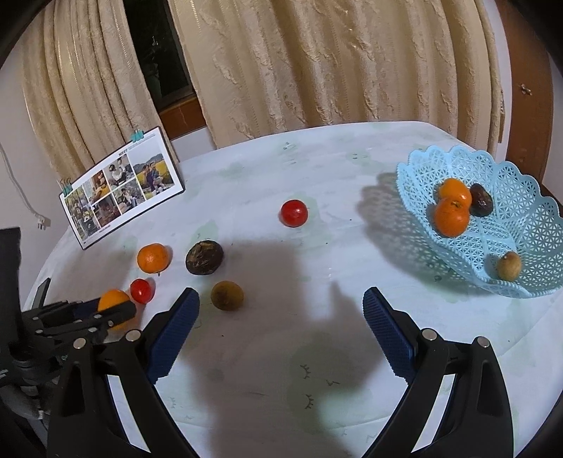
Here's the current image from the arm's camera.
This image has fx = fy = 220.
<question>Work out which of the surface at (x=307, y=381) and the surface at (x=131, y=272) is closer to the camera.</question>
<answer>The surface at (x=307, y=381), it seems.</answer>
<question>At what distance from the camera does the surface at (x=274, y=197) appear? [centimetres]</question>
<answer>28.7 cm.</answer>
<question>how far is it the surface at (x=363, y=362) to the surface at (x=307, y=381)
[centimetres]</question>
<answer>It's about 3.8 cm.</answer>
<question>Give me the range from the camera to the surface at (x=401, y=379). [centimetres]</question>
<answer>It's 9.7 cm away.</answer>
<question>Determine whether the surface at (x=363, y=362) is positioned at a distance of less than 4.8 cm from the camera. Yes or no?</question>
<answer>no</answer>
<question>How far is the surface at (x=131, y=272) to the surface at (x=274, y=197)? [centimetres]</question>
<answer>Around 22.4 cm.</answer>
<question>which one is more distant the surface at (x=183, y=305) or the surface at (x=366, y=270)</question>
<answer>The surface at (x=366, y=270) is more distant.</answer>
